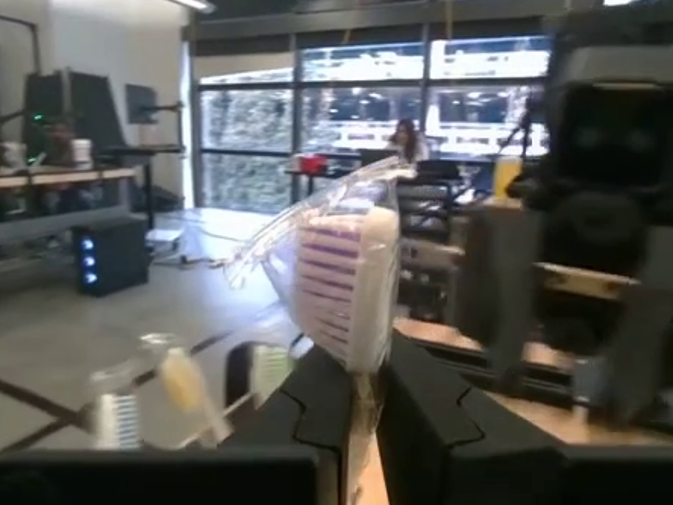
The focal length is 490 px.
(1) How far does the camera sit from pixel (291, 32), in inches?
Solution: The estimated depth of pixel (291, 32) from the camera is 190.8 inches.
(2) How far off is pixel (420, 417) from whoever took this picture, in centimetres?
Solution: The camera sees pixel (420, 417) at a depth of 6.6 centimetres.
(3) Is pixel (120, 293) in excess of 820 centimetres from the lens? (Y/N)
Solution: N
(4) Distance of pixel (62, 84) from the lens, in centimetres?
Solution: In camera coordinates, pixel (62, 84) has a depth of 369.7 centimetres.
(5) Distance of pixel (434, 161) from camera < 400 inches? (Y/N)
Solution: Y
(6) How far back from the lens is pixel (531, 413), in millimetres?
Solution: Pixel (531, 413) has a depth from the camera of 558 millimetres.
